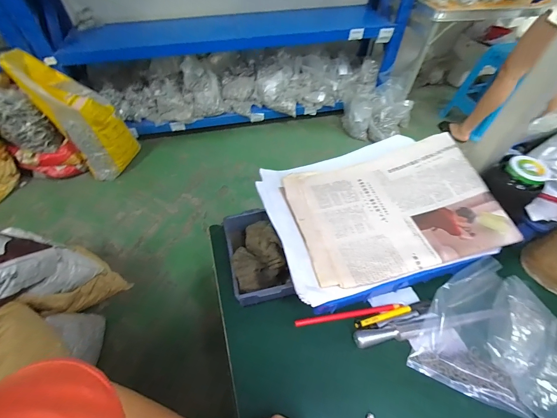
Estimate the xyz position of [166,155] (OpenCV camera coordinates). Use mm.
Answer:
(-727, -346, 1756)

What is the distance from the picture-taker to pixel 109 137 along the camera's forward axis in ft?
5.036

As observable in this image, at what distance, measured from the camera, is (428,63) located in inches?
86.65

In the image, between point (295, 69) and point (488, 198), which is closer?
point (488, 198)

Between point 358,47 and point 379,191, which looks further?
point 358,47

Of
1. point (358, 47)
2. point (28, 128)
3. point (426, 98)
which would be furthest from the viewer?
point (426, 98)

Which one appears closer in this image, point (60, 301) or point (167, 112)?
point (60, 301)

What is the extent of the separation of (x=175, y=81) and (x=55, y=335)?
139.1 cm

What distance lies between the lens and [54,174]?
69.22 inches

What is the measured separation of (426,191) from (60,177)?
2151 mm

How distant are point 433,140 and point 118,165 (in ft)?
5.834

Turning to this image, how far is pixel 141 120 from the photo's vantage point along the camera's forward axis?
69.87 inches

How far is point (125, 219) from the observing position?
1.573 m

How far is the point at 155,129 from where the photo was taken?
69.89 inches

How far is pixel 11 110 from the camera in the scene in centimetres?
149.8

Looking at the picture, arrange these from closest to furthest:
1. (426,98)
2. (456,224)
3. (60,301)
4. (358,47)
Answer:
(456,224) < (60,301) < (358,47) < (426,98)

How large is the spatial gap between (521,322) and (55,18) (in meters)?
1.989

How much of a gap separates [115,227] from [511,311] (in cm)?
172.8

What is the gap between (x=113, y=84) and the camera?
5.368 feet

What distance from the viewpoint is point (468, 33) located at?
202.9 cm

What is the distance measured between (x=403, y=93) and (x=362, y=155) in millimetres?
1529

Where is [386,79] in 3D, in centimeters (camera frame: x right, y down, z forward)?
(67.5, -81.1, 172.1)

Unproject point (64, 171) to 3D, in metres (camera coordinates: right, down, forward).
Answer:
(-1.356, -0.236, 1.703)
